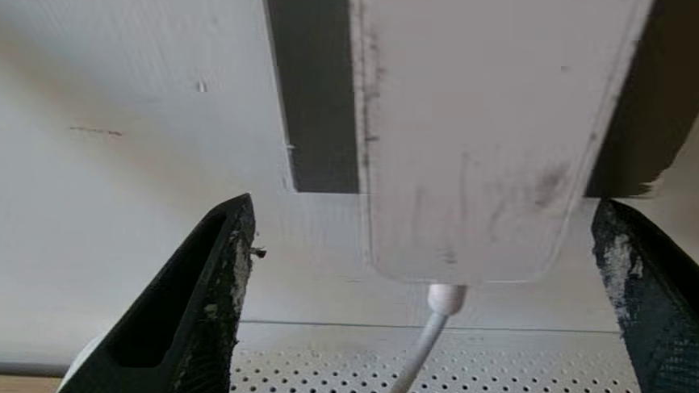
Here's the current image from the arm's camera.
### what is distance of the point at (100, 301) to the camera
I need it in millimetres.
191

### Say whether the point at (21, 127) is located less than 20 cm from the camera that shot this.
Yes

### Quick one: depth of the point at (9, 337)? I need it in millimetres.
211

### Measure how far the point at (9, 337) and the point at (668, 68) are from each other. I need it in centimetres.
23.8

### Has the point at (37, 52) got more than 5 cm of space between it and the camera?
Yes

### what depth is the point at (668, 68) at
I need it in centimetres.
9.9

